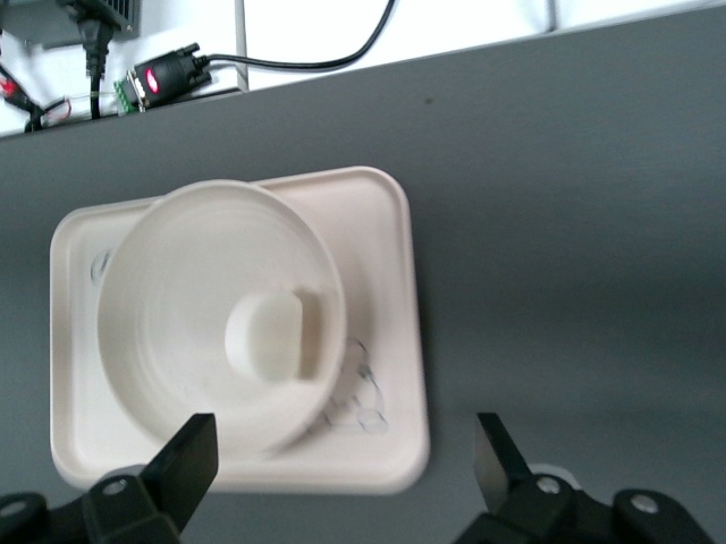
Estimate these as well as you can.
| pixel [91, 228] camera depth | 0.380 m. |
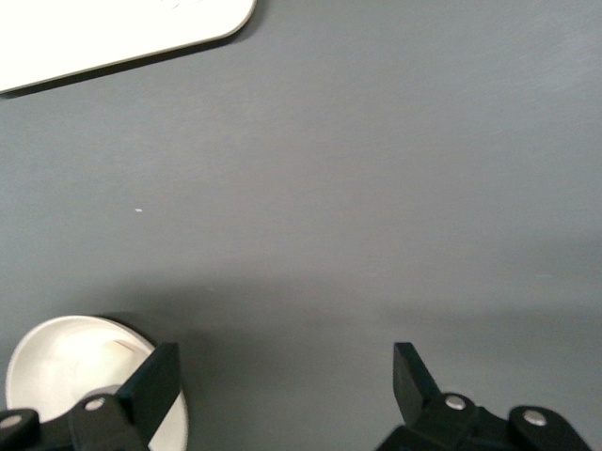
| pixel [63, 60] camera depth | 0.328 m. |
